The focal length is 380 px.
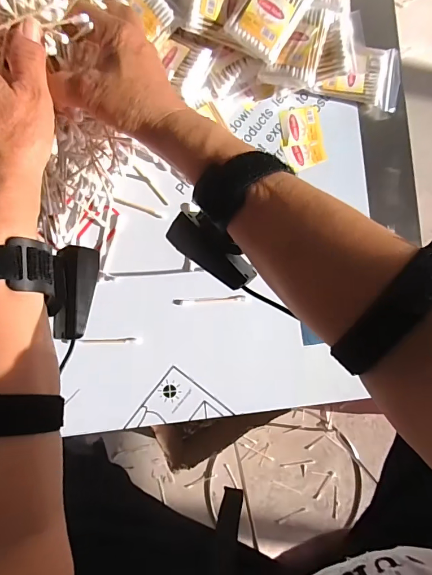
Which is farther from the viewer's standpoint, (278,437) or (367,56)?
(278,437)

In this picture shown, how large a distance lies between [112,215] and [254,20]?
0.234 meters

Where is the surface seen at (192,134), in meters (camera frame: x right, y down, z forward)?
(-0.015, -0.099, 0.243)

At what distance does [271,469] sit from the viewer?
0.858 m

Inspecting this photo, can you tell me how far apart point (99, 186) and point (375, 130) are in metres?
0.306

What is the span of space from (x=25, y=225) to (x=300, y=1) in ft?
1.063

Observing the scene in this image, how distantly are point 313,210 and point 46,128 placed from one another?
19.2 cm

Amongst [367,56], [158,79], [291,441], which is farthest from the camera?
[291,441]

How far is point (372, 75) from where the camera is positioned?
1.286 ft

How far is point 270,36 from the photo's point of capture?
356mm

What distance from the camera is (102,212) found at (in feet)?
1.305

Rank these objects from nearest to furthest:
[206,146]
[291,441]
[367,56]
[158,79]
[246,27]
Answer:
[206,146], [158,79], [246,27], [367,56], [291,441]

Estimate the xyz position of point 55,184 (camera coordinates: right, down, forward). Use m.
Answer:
(-0.155, -0.100, 0.367)

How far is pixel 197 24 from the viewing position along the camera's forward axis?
35.8cm

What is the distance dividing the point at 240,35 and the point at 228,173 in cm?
21.3

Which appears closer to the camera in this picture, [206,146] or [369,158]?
[206,146]

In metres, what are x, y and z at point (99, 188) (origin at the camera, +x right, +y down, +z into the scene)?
(-0.122, -0.103, 0.396)

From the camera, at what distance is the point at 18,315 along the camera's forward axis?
0.745 feet

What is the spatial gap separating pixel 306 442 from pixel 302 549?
0.411 meters

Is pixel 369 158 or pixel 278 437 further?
pixel 278 437

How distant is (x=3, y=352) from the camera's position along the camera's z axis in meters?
0.213

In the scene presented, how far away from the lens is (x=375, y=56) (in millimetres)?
392

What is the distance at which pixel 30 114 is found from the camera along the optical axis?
25.2cm
